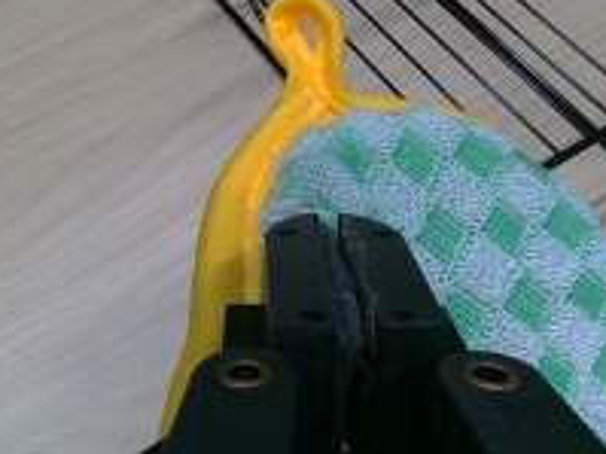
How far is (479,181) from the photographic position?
0.147 metres

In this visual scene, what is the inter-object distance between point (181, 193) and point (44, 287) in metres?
0.071

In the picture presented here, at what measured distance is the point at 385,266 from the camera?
95 millimetres

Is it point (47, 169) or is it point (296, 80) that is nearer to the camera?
point (296, 80)

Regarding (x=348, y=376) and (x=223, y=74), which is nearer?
(x=348, y=376)

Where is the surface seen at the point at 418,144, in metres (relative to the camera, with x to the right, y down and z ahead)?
(0.025, -0.018, 0.147)

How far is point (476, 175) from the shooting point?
0.147 meters

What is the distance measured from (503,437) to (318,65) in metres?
0.115

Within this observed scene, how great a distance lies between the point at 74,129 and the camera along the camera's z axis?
0.308m

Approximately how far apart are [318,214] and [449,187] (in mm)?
37

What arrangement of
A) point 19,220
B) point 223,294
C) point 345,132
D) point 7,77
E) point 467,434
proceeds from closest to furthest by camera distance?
point 467,434
point 223,294
point 345,132
point 19,220
point 7,77

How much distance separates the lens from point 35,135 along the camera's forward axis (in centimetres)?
30.5

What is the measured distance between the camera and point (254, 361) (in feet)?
0.243

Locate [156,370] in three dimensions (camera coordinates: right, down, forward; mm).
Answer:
(-56, 55, 251)

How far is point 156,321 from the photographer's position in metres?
0.261

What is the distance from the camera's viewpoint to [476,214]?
14.3 centimetres

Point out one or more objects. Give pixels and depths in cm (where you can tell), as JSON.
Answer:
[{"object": "black wire rack", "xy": [479, 10]}, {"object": "potholder", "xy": [479, 239], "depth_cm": 14.1}]

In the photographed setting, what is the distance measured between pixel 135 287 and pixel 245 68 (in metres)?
0.130
